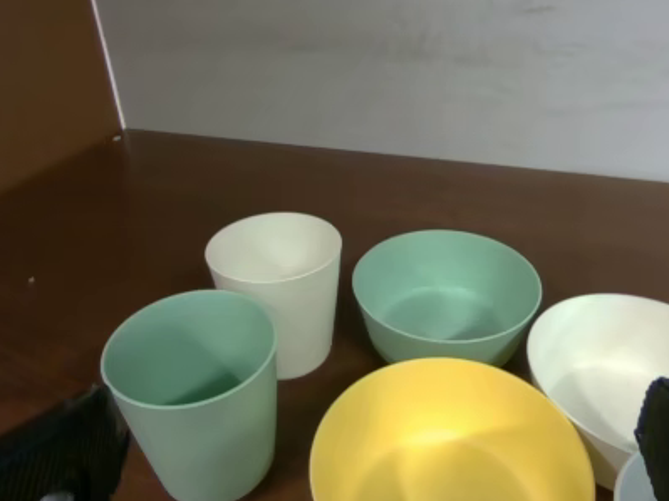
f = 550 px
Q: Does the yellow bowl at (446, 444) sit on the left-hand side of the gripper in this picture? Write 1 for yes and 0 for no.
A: 0
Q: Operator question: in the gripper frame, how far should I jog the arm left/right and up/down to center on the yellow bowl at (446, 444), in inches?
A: 1.2 right; 6.3 down
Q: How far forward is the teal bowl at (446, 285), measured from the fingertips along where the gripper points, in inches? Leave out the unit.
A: 10.8
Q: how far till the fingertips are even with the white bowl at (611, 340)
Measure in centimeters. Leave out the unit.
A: 20.2
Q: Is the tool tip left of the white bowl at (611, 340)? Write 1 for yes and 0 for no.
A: 1
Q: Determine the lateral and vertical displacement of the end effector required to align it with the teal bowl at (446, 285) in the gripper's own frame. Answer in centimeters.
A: 4.4 right; 15.2 down
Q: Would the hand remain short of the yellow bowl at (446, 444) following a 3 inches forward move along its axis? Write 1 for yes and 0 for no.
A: 1
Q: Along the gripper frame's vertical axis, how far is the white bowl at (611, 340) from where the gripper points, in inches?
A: 5.8 down
